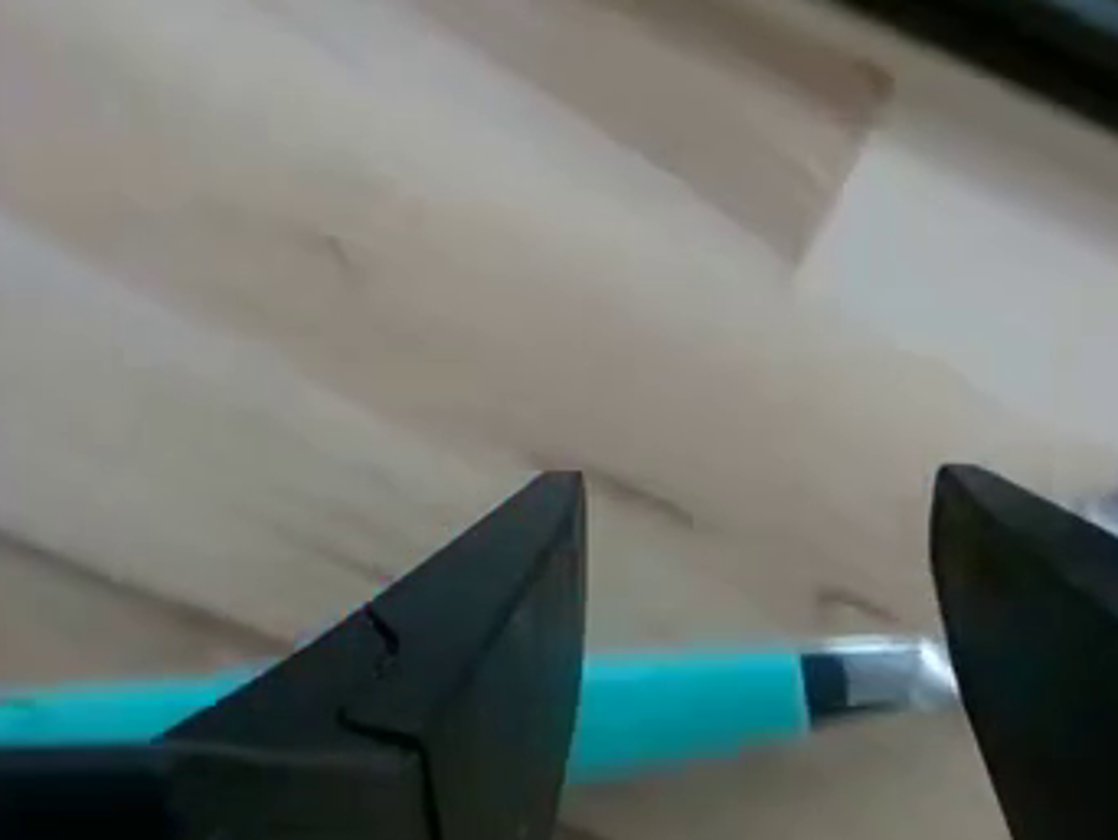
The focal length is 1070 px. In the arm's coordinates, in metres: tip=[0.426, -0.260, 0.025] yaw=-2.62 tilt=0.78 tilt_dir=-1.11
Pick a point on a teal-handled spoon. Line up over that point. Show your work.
Teal-handled spoon: at (688, 701)
Going straight down, the gripper lands at: (748, 590)
Gap right in the image ≈ -0.008 m
Gap up in the image ≈ -0.015 m
Image right, in the arm's axes = (cos(yaw), sin(yaw)) = (cos(-2.62), sin(-2.62)) = (-0.867, -0.498)
Image up, in the arm's axes = (-sin(yaw), cos(yaw)) = (0.498, -0.867)
Move = gap right * image right + gap up * image up = -0.008 * (-0.867, -0.498) + (-0.015) * (0.498, -0.867) = (-0.001, 0.017) m
New position = tip + move = (0.426, -0.260) + (-0.001, 0.017) = (0.425, -0.243) m
Length of the move = sqrt((-0.001)^2 + 0.017^2) = 0.017 m
Already lined up (within 0.02 m)? 0.017 < 0.02, so yes
